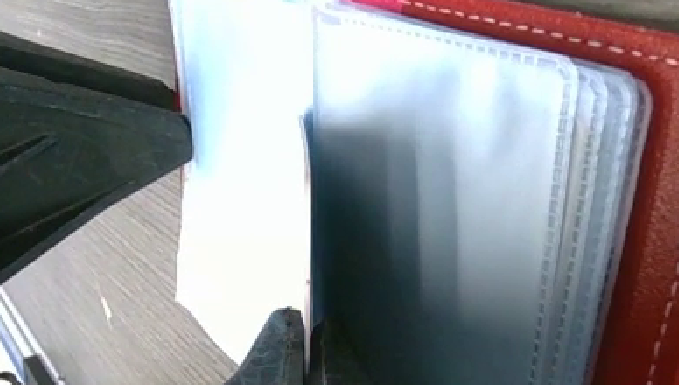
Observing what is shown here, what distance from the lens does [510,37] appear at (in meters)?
0.111

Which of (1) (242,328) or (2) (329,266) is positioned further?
(1) (242,328)

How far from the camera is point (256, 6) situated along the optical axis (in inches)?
6.48

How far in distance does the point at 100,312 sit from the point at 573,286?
0.954 feet

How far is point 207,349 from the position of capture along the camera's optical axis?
24.5 centimetres

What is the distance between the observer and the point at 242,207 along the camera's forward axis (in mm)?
186

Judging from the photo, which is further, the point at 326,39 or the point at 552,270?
the point at 326,39

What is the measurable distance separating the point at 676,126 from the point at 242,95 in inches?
4.22

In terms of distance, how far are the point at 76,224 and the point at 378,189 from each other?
96mm

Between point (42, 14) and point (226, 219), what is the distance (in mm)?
189

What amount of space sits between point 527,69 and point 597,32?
0.034ft

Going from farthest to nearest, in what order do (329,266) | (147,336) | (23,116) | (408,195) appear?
(147,336) → (23,116) → (329,266) → (408,195)

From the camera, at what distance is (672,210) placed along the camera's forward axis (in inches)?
3.64

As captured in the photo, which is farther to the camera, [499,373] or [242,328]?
[242,328]

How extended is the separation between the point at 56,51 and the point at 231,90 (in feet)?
0.179

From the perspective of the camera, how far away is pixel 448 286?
126 millimetres

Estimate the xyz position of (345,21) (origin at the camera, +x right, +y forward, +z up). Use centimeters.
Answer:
(0.1, 14.0, 3.1)

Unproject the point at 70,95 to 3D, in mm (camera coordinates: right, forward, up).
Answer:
(-65, 183, 23)

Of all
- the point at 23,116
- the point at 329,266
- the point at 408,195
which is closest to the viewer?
the point at 408,195

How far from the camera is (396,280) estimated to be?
5.45 inches

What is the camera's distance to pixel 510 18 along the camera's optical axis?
11.1 centimetres

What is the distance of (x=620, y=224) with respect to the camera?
98mm

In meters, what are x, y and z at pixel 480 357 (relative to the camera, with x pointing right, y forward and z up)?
(0.023, 0.123, -0.027)
